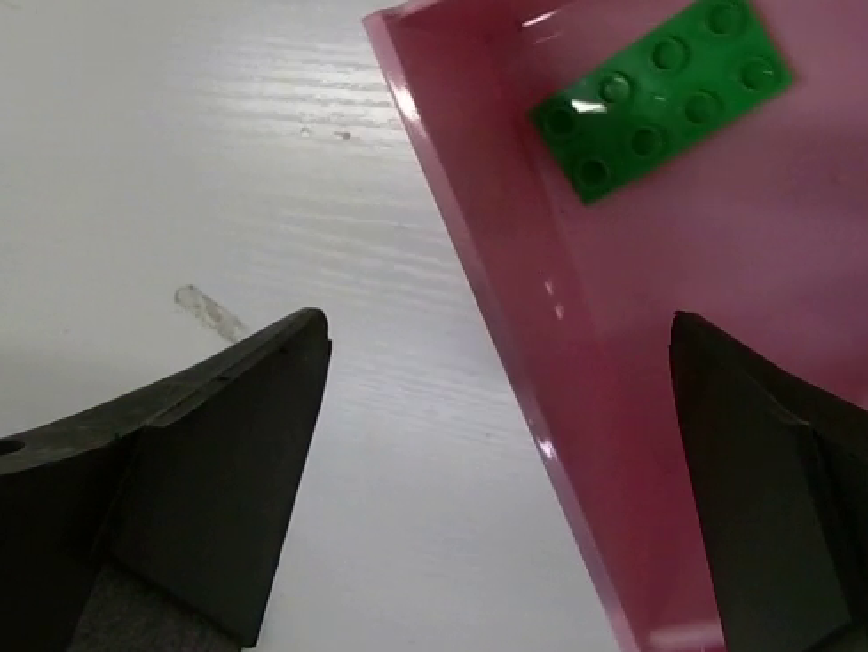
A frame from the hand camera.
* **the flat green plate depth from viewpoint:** 18.8 cm
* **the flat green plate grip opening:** 3.2 cm
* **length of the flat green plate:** 6.5 cm
